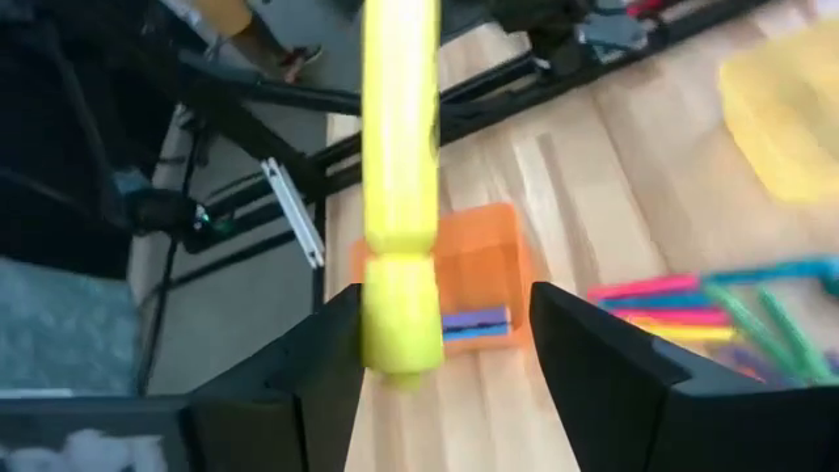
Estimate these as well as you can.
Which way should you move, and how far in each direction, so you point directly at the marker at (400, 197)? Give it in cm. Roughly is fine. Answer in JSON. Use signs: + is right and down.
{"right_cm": -1, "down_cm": -3}

